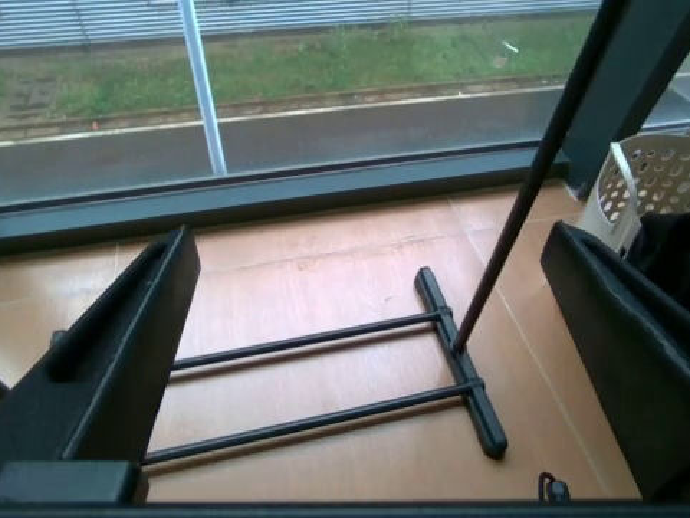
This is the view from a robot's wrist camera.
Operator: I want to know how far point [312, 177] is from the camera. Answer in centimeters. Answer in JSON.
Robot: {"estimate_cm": 113.7}
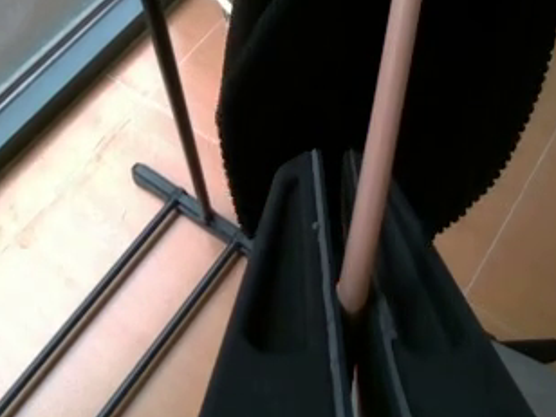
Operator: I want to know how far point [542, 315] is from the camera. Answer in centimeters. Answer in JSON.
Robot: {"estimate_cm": 113.3}
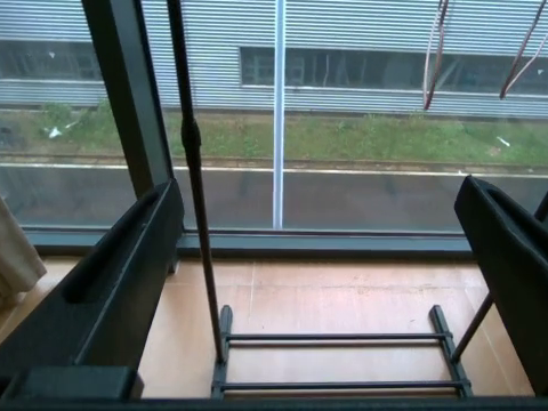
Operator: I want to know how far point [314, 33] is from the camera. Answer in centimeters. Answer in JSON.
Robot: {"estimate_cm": 103.5}
